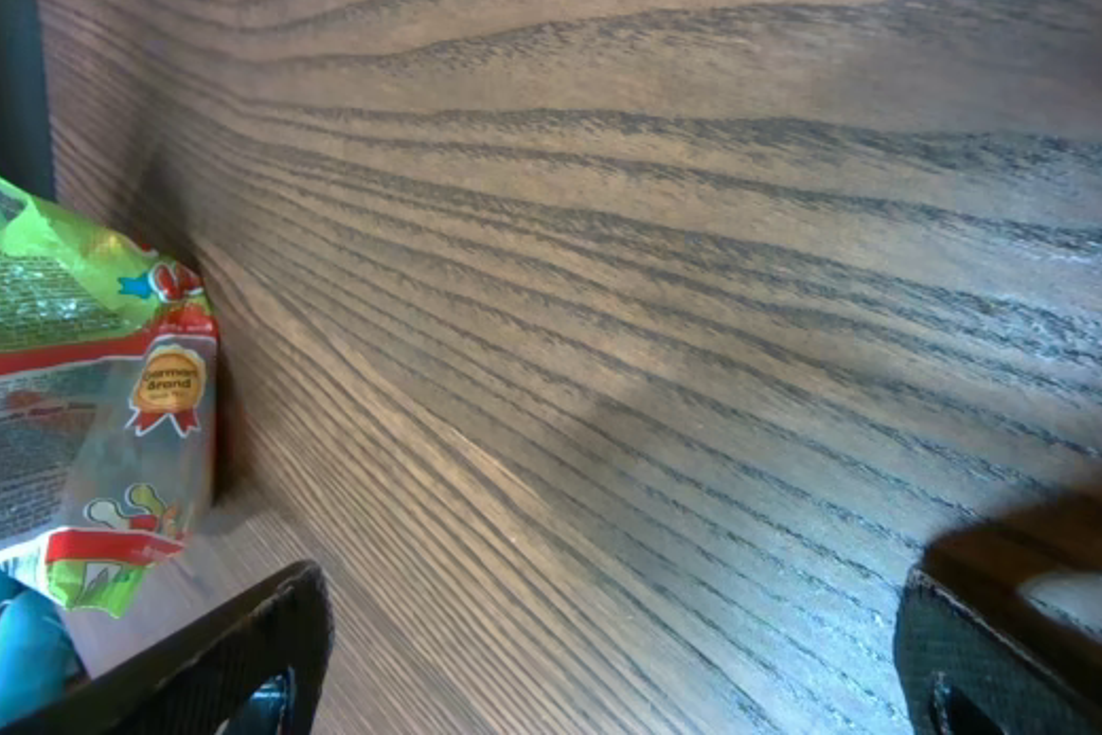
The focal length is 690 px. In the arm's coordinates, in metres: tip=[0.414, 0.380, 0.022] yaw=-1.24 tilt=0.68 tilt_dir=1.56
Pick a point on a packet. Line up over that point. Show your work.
Packet: at (77, 325)
Where the gripper would land: (714, 525)
Gap right in the image ~ -0.213 m
Gap up in the image ~ 0.014 m
Image right, in the arm's axes = (cos(yaw), sin(yaw)) = (cos(-1.24), sin(-1.24)) = (0.325, -0.946)
Image up, in the arm's axes = (-sin(yaw), cos(yaw)) = (0.946, 0.325)
Move = gap right * image right + gap up * image up = -0.213 * (0.325, -0.946) + 0.014 * (0.946, 0.325) = (-0.056, 0.206) m
New position = tip + move = (0.414, 0.380) + (-0.056, 0.206) = (0.358, 0.586) m
Length of the move = sqrt((-0.056)**2 + 0.206**2) = 0.213 m
Lined up before moving (within 0.02 m)? 0.213 >= 0.02, so no
